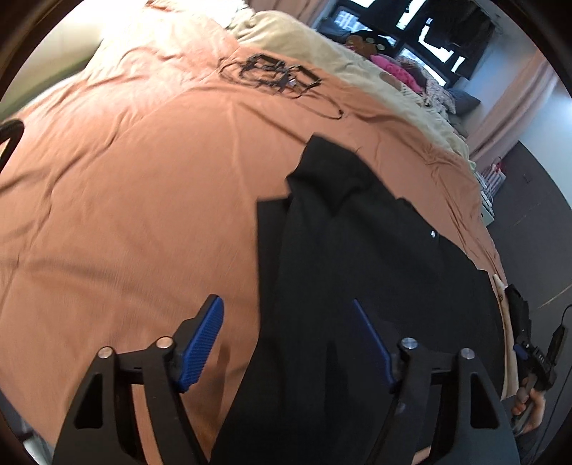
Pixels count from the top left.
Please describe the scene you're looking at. I'm looking down at a bed with a peach-orange cover, where a large piece of black cloth is spread out and a tangle of thin dark straps or cords lies further back. Assorted fabrics are piled beyond the bed, near a bright window with dark cloth hanging in front of it. Another gripper can be seen at the right edge, with part of a hand next to it.
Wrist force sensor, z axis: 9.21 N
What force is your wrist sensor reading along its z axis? My wrist sensor reads 9.21 N along its z axis.
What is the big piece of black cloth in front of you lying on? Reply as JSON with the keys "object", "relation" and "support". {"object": "black cloth", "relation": "on", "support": "bed"}
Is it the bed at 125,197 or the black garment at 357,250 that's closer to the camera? The bed
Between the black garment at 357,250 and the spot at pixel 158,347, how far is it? 220 millimetres
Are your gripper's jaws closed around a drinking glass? No, they aren't.
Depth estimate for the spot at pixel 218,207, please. 222 millimetres
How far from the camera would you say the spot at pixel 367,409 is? 145 millimetres
